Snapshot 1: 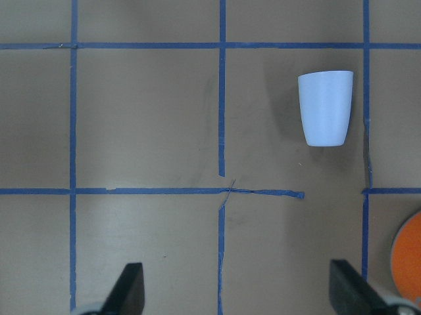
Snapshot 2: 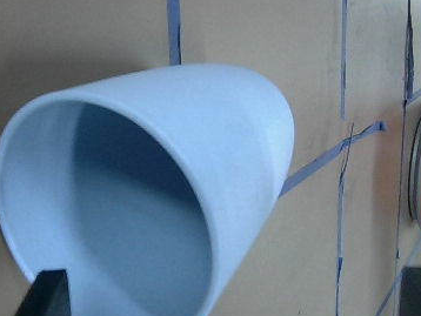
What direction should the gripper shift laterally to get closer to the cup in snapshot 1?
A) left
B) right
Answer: B
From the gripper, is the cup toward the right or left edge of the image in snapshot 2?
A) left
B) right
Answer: A
